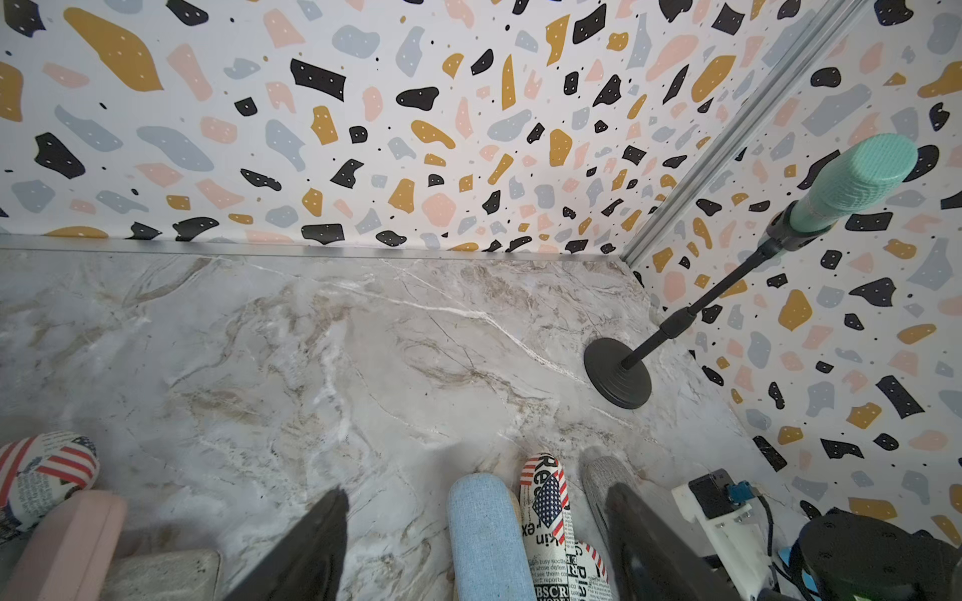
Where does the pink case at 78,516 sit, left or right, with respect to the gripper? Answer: Left, no doubt.
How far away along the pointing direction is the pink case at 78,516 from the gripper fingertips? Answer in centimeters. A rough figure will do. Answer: Close to 7 centimeters.
